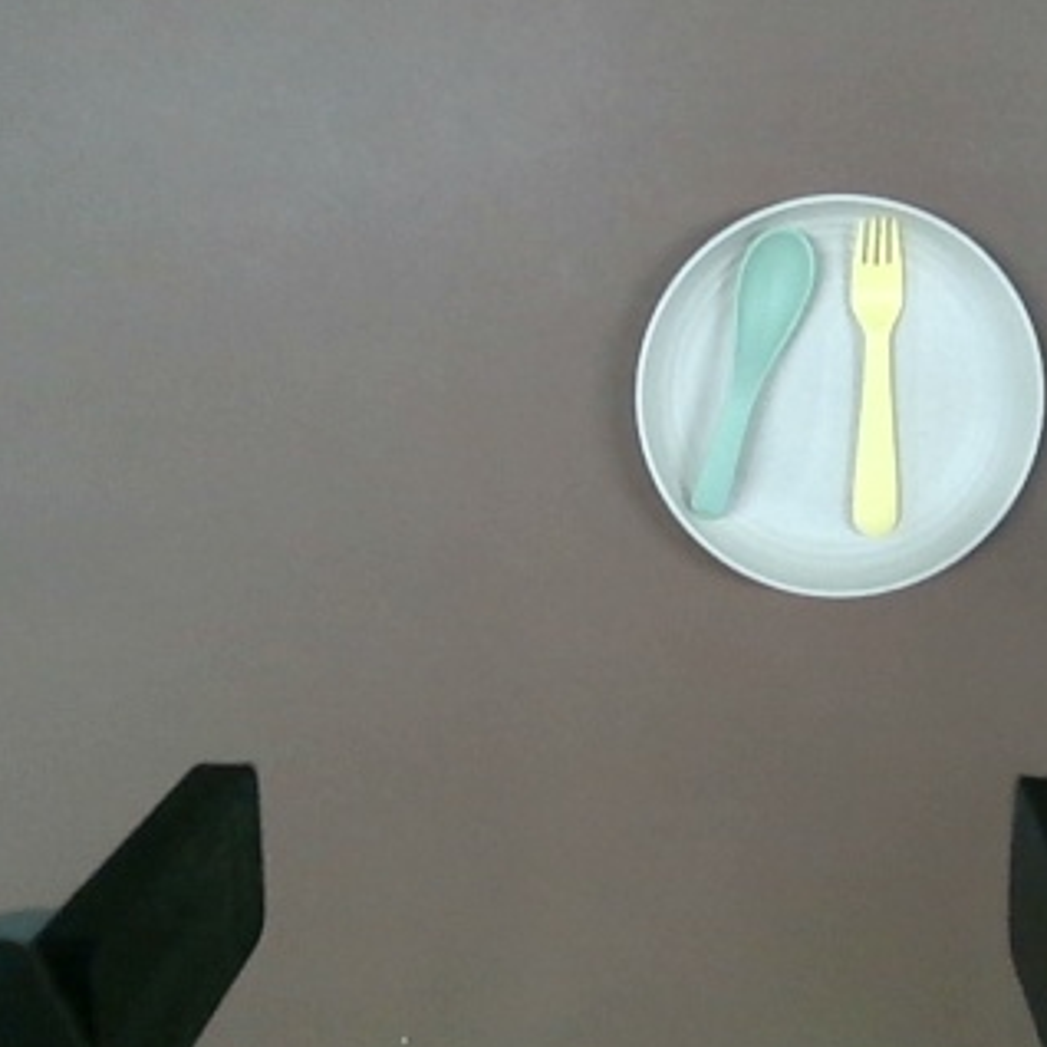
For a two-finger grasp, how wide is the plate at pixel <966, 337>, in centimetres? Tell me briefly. The true width of the plate at pixel <966, 337> is 20.2 cm.
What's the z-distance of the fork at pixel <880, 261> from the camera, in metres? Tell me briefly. The fork at pixel <880, 261> lies at roughly 0.637 m from the camera.
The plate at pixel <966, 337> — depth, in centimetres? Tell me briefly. The plate at pixel <966, 337> sits 64.3 cm from the camera.
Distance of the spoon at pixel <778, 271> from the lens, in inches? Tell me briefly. The distance from the camera to the spoon at pixel <778, 271> is 25.1 in.
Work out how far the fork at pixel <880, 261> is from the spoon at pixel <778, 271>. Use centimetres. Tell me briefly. distance from the fork at pixel <880, 261> to the spoon at pixel <778, 271> is roughly 5.1 cm
